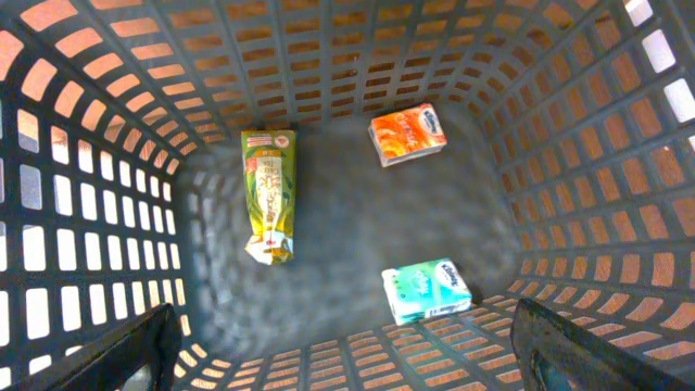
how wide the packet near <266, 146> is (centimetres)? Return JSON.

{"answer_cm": 4.7}

